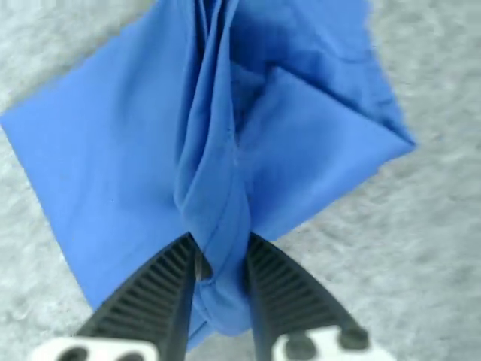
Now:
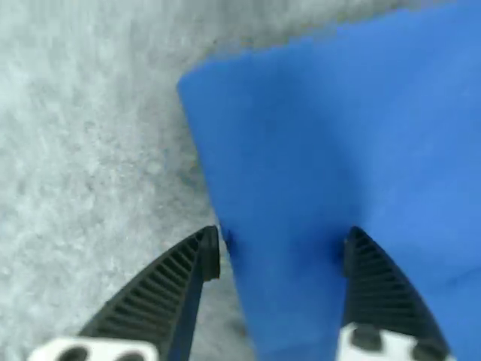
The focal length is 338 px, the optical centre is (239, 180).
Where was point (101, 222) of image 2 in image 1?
[25, 209]
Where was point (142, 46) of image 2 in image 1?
[11, 78]
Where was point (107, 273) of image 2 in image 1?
[42, 243]
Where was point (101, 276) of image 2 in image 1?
[39, 246]
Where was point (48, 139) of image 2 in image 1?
out of view
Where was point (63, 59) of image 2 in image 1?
out of view
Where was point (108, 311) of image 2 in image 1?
on the gripper
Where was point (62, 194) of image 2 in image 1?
out of view
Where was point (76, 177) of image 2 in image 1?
out of view
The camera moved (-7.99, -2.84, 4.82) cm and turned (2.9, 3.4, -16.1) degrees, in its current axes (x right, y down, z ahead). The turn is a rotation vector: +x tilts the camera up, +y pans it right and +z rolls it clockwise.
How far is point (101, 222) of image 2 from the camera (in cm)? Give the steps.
Same point in image 1: (25, 209)
Lens distortion: small
Without the rotation = (25, 209) rotated by (-2.9, -3.4, 16.1) degrees = (-6, 162)
Disparity in x = -6 − 101 = -107 px
Pixels from centre = -6 − 239 = -245 px
Depth = (focal length × move right − pixels from centre × move ahead) ÷ disparity = (338 × (-7.99) − (-245) × 4.82) ÷ (-107) = (-2700.62 − (-1180.9)) ÷ (-107) = -1519.72 ÷ (-107) = 14.2 cm
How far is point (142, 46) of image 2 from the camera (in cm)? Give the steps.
Same point in image 1: (11, 78)
Lens distortion: small
Without the rotation = (11, 78) rotated by (-2.9, -3.4, 16.1) degrees = (22, 30)
Disparity in x = 22 − 142 = -120 px
Pixels from centre = 22 − 239 = -217 px
Depth = (focal length × move right − pixels from centre × move ahead) ÷ disparity = (338 × (-7.99) − (-217) × 4.82) ÷ (-120) = (-2700.62 − (-1045.94)) ÷ (-120) = -1654.68 ÷ (-120) = 13.8 cm
